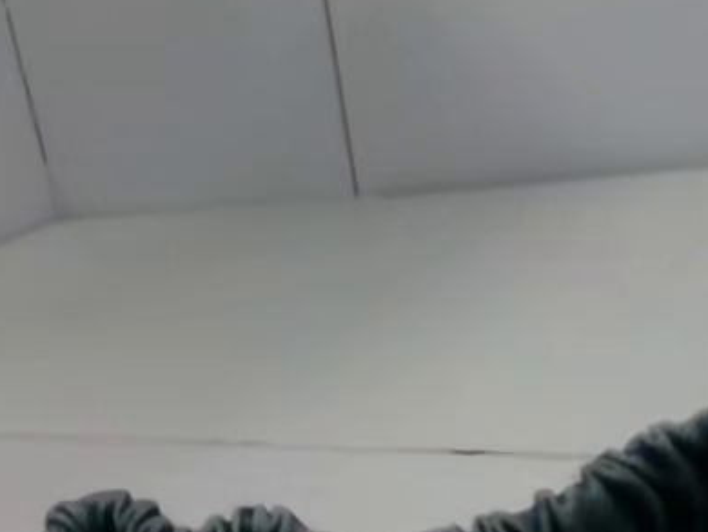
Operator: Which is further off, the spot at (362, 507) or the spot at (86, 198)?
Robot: the spot at (86, 198)
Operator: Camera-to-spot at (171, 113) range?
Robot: 116.2 cm
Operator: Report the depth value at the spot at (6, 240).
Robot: 119.4 cm
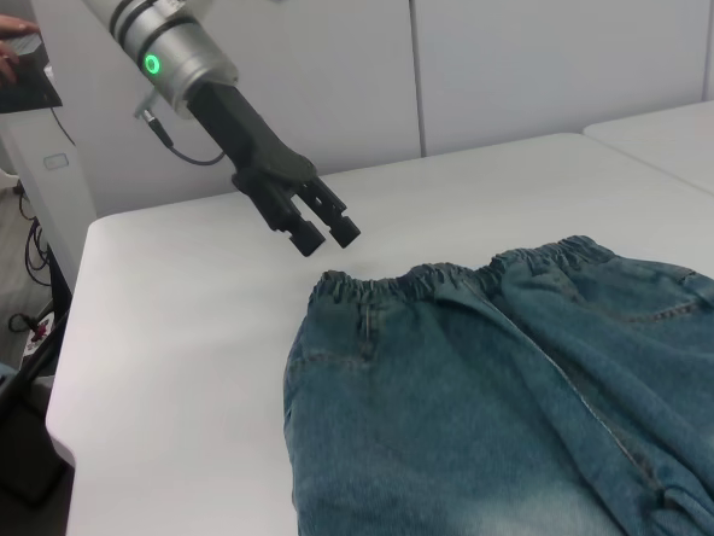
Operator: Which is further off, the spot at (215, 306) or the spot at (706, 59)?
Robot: the spot at (706, 59)
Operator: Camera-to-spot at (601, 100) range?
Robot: 93.6 cm
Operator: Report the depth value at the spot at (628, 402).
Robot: 41.1 cm
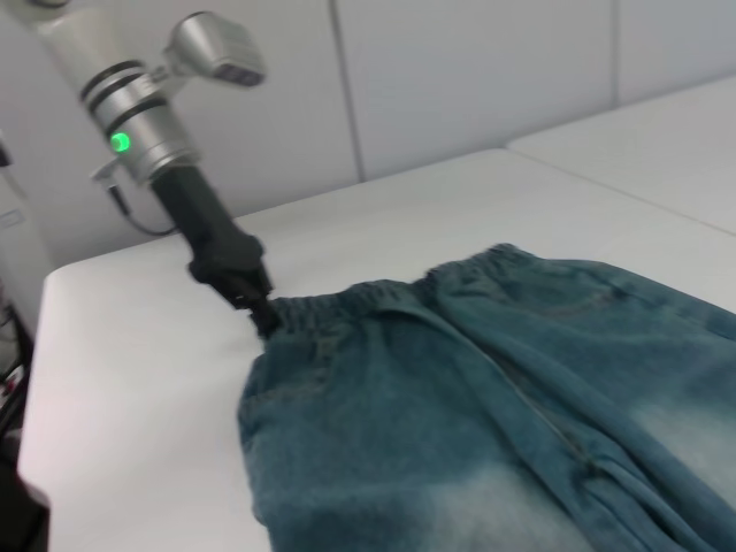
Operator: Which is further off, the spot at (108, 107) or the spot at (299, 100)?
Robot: the spot at (299, 100)
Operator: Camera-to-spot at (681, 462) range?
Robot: 37.3 cm
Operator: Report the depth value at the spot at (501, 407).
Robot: 43.8 cm
